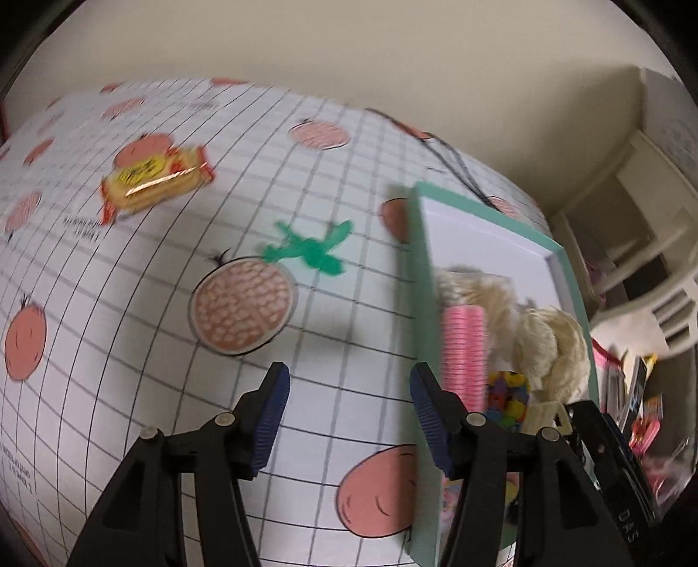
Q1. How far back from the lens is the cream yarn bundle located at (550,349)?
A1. 16.9 centimetres

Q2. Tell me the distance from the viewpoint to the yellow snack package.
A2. 14.1 centimetres

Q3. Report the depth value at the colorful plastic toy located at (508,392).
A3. 13.6 centimetres

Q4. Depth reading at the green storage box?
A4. 22.8 centimetres

